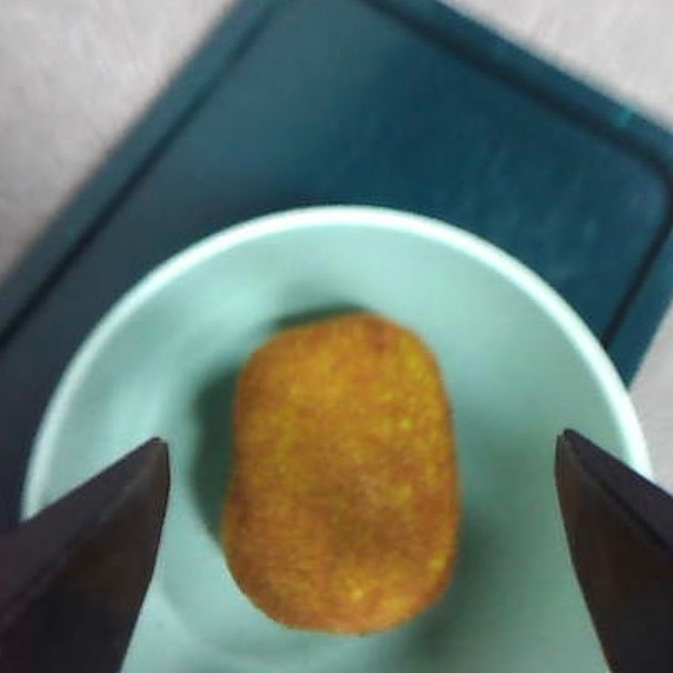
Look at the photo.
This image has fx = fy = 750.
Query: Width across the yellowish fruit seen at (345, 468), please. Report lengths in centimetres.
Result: About 5.1 cm, judging by the image.
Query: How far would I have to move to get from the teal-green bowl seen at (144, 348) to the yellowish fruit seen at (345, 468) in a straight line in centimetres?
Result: Estimated: 5.2 cm.
